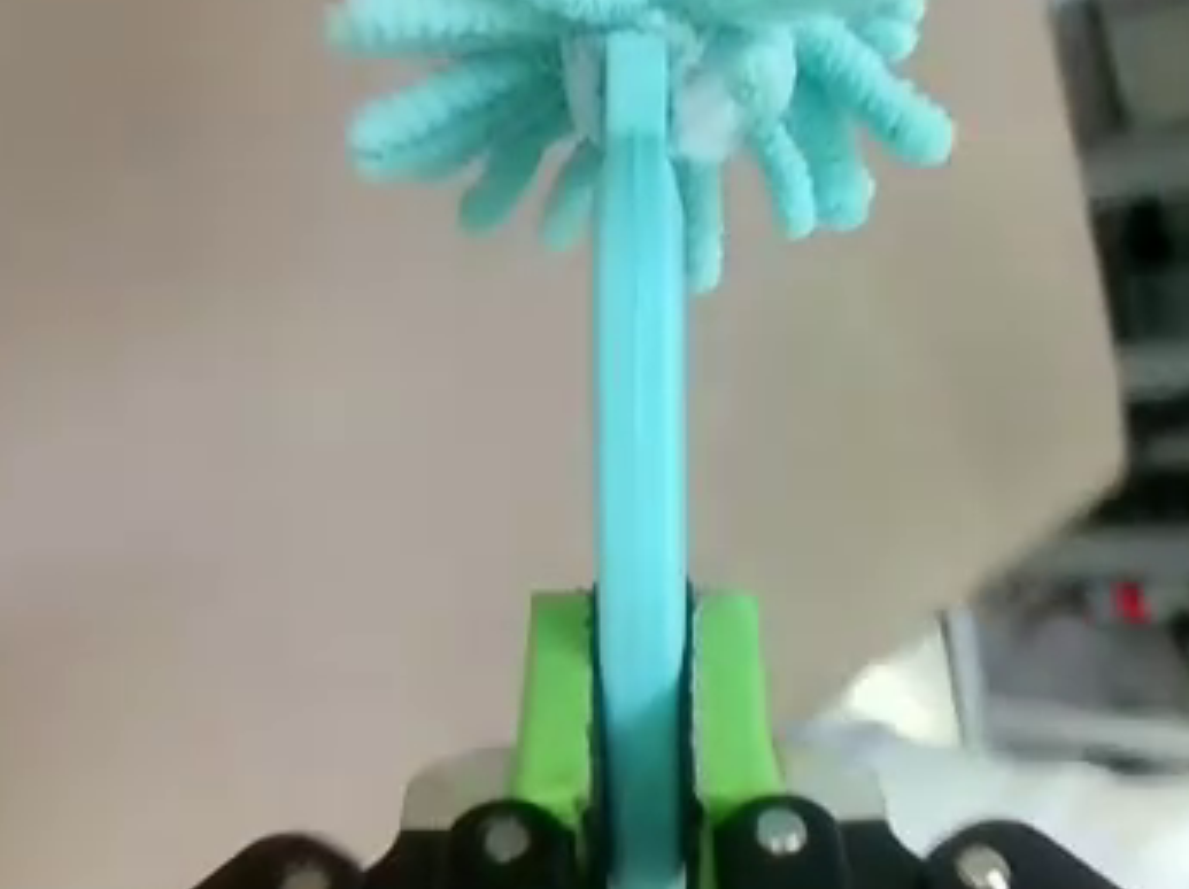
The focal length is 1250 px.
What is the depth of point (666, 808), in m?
0.133
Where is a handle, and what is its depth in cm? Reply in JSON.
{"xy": [639, 546], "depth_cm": 13.3}
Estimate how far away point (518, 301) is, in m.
0.445
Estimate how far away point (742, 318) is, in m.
0.516
